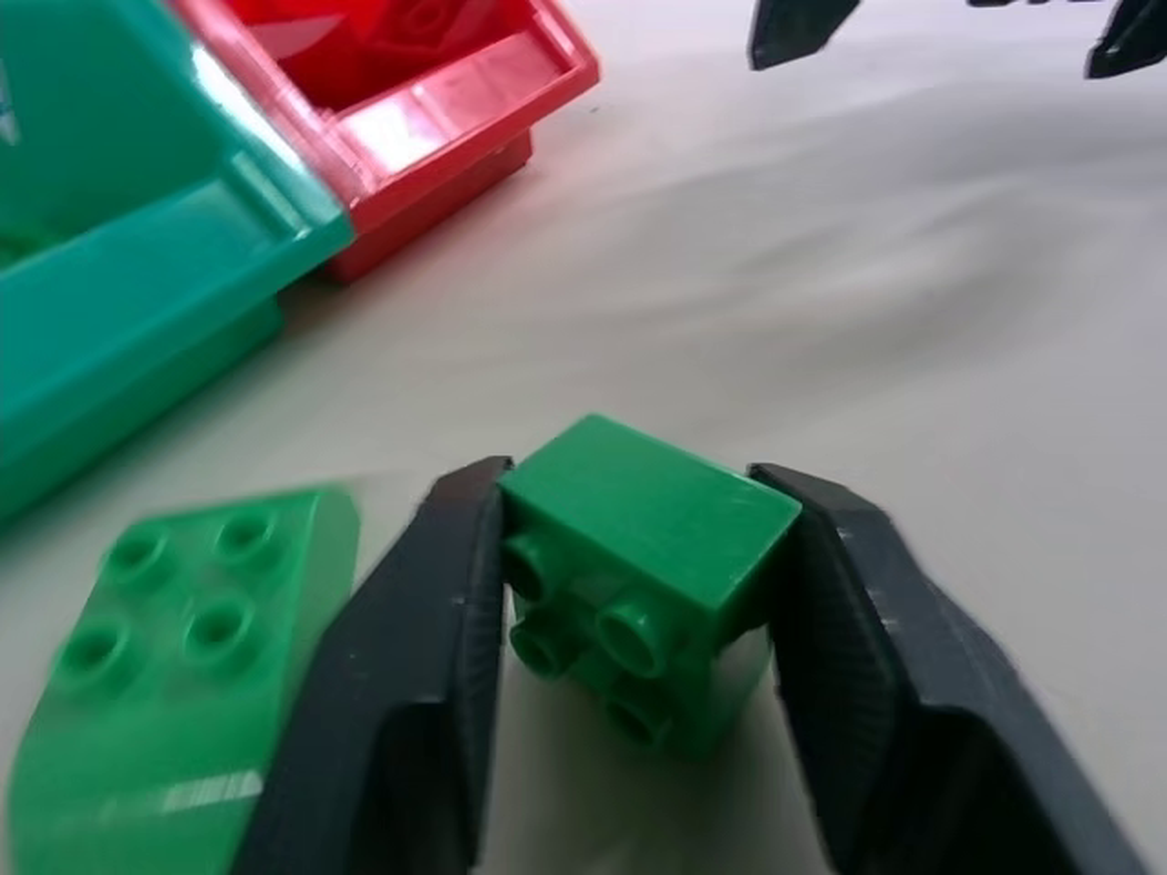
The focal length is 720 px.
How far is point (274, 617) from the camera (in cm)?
10.0
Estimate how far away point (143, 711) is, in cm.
9.2
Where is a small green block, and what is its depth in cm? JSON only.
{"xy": [650, 547], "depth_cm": 8.3}
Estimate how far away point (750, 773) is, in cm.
8.7
